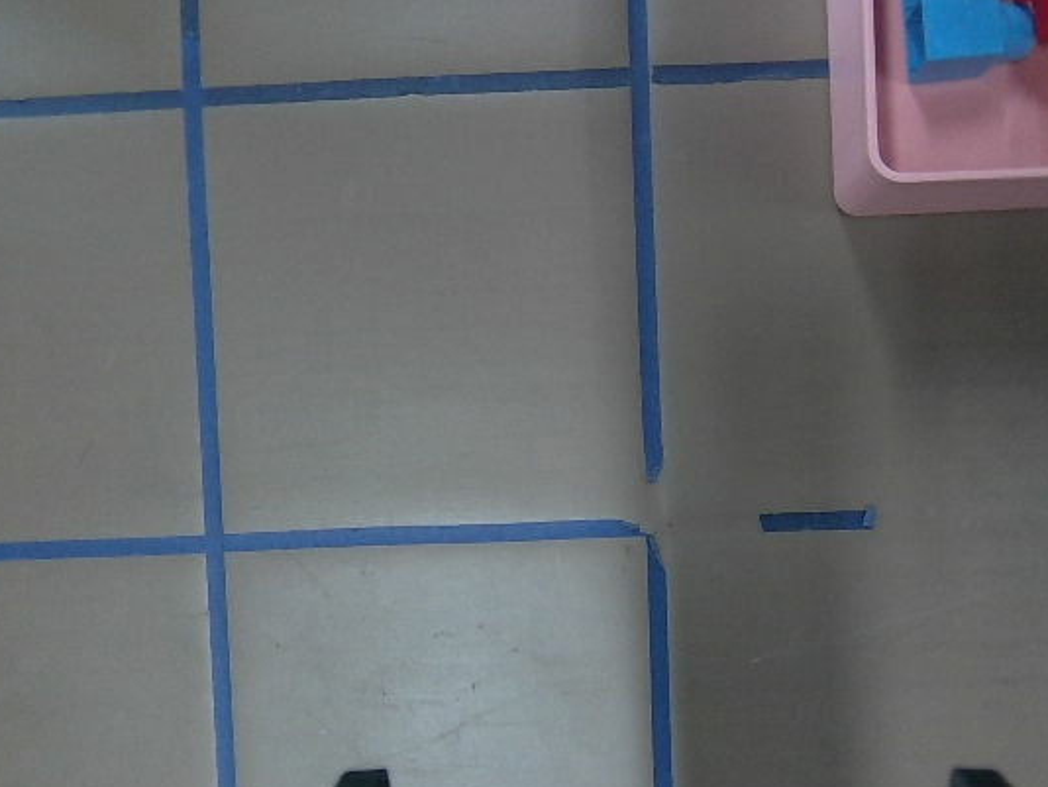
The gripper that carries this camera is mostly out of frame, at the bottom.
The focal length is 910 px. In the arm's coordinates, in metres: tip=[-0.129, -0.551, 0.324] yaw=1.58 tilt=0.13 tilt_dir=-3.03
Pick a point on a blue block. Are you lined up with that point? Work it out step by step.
Blue block: at (964, 20)
Going straight down, the gripper lands at: (643, 570)
Error right in the picture ≈ 0.161 m
Error up in the picture ≈ 0.269 m
Picture right, in the arm's axes = (cos(yaw), sin(yaw)) = (cos(1.58), sin(1.58)) = (-0.009, 1.000)
Picture up, in the arm's axes = (-sin(yaw), cos(yaw)) = (-1.000, -0.009)
Move = error right × picture right + error up × picture up = 0.161 × (-0.009, 1.000) + 0.269 × (-1.000, -0.009) = (-0.270, 0.159) m
Goal = tip + move = (-0.129, -0.551) + (-0.270, 0.159) = (-0.399, -0.392) m
Distance to move = √((-0.270)² + 0.159²) = 0.313 m
Lined up (within 0.02 m)? 0.313 ≥ 0.02, so no
